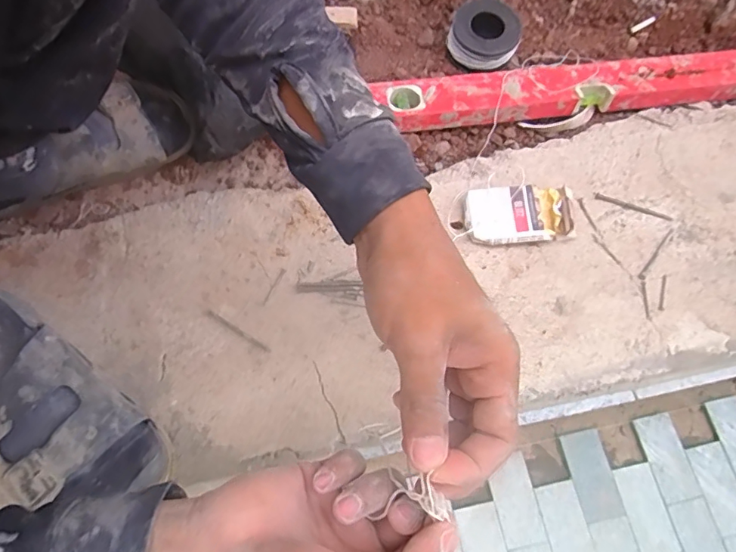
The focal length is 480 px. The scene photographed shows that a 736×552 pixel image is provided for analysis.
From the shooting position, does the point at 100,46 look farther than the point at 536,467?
No

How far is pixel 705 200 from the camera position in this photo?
1.653 feet

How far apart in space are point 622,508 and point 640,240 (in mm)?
939

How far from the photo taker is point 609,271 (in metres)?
0.474

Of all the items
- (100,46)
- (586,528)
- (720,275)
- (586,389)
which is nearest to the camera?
(100,46)

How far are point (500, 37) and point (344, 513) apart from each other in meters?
0.542

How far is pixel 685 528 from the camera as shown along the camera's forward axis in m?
1.137

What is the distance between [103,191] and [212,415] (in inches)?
11.53

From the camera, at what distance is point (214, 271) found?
18.56 inches

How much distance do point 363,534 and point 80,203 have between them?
47.4 centimetres

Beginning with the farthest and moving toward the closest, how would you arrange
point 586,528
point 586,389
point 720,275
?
1. point 586,528
2. point 720,275
3. point 586,389

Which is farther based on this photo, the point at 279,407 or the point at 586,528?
the point at 586,528

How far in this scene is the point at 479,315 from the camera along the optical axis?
0.215m

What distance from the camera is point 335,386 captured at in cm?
43.0

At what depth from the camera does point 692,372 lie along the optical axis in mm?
434

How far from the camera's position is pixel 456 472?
0.213m

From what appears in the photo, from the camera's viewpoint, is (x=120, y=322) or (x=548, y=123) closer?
(x=120, y=322)

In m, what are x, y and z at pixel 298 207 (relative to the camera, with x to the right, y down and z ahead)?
(-0.072, -0.071, 0.497)

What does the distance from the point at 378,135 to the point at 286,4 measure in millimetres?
78

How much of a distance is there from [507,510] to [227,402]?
93.4cm

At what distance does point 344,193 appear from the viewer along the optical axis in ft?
0.776

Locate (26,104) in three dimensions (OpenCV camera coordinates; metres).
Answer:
(-0.272, -0.136, 0.383)

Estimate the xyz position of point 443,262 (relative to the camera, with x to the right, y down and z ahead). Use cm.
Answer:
(3.4, -0.6, 22.0)
